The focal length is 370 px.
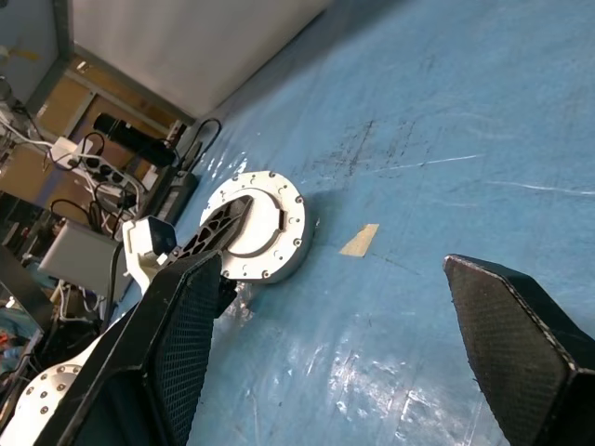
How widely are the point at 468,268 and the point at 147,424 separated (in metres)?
0.079

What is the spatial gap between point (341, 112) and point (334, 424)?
0.899 ft

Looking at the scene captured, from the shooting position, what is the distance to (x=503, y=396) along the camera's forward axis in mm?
76

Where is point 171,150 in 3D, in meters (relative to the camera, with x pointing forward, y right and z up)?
(1.060, -0.347, 0.211)

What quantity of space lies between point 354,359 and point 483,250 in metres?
0.088

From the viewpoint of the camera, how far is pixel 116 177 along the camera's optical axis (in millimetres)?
943

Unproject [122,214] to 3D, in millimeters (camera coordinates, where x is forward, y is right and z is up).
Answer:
(845, -390, 23)

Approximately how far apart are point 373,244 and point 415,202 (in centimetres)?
3.7

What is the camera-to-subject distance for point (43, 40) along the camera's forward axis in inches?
30.79

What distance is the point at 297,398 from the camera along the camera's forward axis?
0.222m

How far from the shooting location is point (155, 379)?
61mm

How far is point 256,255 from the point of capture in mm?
282

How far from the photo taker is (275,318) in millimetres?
282

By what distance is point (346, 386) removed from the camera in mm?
197

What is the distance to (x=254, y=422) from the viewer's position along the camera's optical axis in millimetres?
243

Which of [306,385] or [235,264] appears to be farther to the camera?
[235,264]

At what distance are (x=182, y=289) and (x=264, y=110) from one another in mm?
555

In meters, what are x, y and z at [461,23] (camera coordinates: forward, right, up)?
(0.270, 0.126, 0.149)

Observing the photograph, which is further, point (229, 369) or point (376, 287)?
point (229, 369)

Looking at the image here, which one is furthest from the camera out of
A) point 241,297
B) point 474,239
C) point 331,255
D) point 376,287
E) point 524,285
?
point 241,297

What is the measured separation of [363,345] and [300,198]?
0.123m

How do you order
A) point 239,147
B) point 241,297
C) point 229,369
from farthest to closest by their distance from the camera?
point 239,147 > point 241,297 > point 229,369
